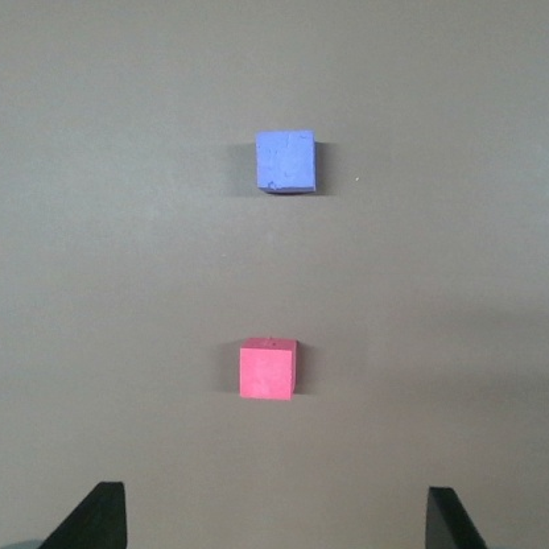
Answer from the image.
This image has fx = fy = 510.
Question: How much farther forward along the approach axis is the pinkish-red cube at [269, 368] than the fingertips? A rough figure will do.
Answer: 421 mm.

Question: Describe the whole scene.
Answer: A blue cube and a pink cube sit apart on a plain grey surface, with the blue one nearer the top of the photo. Soft shadows fall on both sides of each cube. Two dark gripper fingers poke in at the bottom corners.

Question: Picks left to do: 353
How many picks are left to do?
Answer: There are 353 picks left to do.

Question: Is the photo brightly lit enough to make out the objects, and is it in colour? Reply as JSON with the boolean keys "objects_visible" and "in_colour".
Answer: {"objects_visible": true, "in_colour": true}

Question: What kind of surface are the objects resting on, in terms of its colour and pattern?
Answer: They are resting on a plain grey surface.

